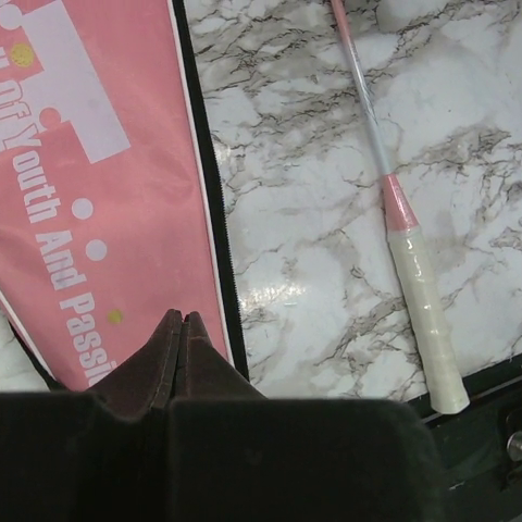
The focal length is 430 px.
Give your best guess for how wide the white racket handle is. Reply in plain English.
Measured across, the white racket handle comes to 2.4 centimetres.

I need to know which of the white racket handle and the pink bag is farther from the camera. Reply in plain English.
Measured from the camera, the farther of the white racket handle and the pink bag is the white racket handle.

what is distance between the pink bag at [40, 119] and the white racket handle at [408, 245]
Reply in plain English.
The estimated distance from the white racket handle at [408, 245] to the pink bag at [40, 119] is 27.5 centimetres.

